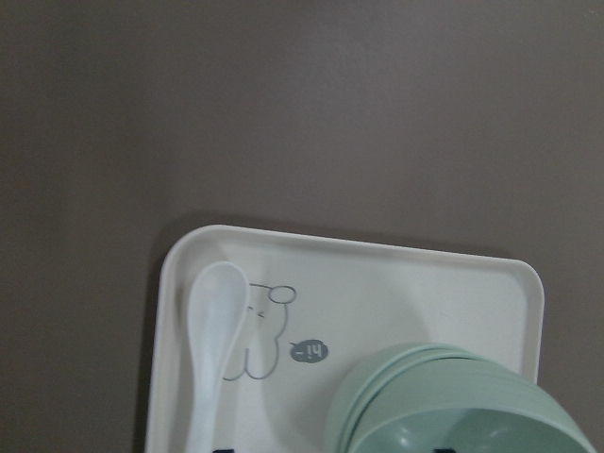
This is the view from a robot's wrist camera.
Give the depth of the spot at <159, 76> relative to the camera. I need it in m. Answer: Roughly 0.265 m.
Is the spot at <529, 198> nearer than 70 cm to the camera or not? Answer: yes
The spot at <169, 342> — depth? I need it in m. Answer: Around 0.263 m.
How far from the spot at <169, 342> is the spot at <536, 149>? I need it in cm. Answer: Straight line: 33.4 cm.
